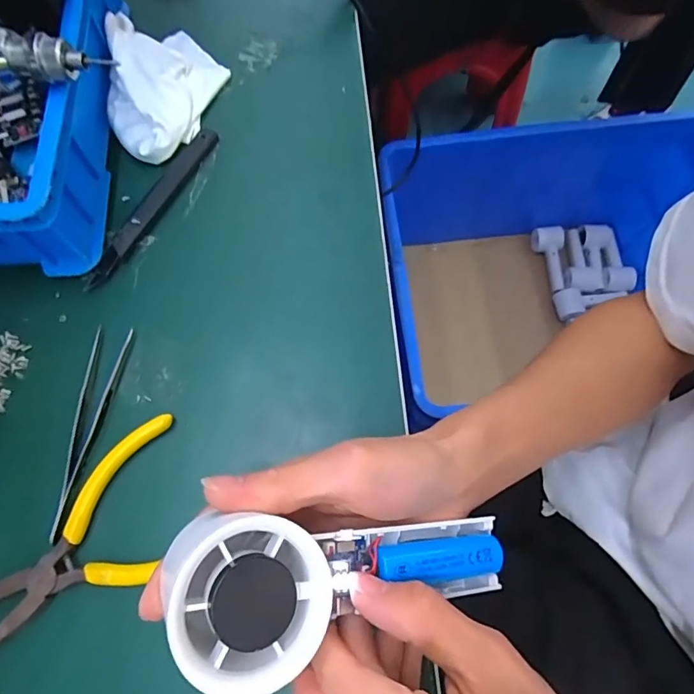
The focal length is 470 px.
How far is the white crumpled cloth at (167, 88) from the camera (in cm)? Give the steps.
Opposite edges: (127, 17), (128, 153)
Physical size parallel to the image plane ~ 10.3 cm
Apparent size = sqrt((128 - 127)**2 + (153 - 17)**2) = 136 px
Distance = focal length * physical size / apparent size = 470 * 10.3 / 136 = 35.6 cm
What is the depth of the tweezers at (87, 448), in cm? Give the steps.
Opposite edges: (133, 329), (48, 541)
Physical size parallel to the image plane ~ 13.5 cm
Apparent size = sqrt((133 - 48)**2 + (541 - 329)**2) = 228 px
Distance = focal length * physical size / apparent size = 470 * 13.5 / 228 = 27.8 cm
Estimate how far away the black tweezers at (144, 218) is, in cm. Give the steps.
Opposite edges: (211, 129), (87, 289)
Physical size parallel to the image plane ~ 14.2 cm
Apparent size = sqrt((211 - 87)**2 + (289 - 129)**2) = 202 px
Distance = focal length * physical size / apparent size = 470 * 14.2 / 202 = 33.0 cm
